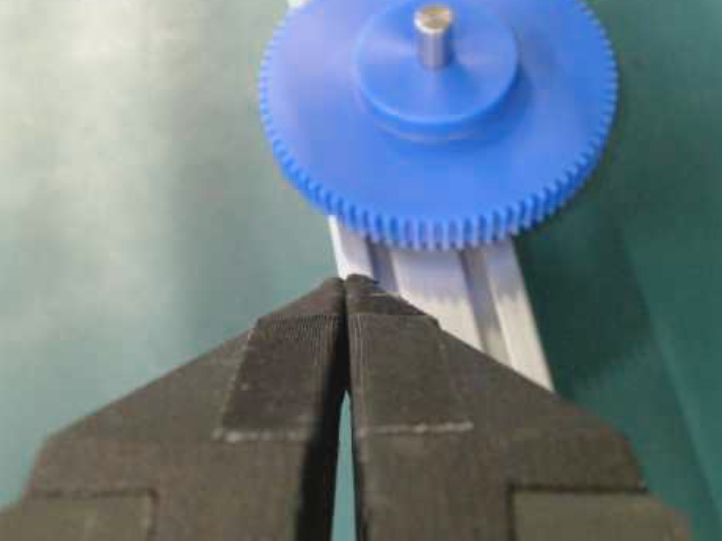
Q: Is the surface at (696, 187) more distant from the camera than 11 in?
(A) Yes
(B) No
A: (A)
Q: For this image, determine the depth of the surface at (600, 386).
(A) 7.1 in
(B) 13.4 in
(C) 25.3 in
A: (B)
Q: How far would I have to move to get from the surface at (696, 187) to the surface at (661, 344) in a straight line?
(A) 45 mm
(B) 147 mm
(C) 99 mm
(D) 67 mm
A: (D)
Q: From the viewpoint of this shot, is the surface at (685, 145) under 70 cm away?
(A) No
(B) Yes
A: (B)
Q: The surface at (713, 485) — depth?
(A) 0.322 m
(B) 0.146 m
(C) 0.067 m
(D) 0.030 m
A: (A)
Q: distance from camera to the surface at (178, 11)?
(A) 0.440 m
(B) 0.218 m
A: (A)
